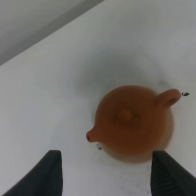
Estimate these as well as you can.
the squat reddish-brown clay teapot at <133, 120> width across: 0.103 metres.
the squat reddish-brown clay teapot at <133, 120> observed depth: 0.354 metres.
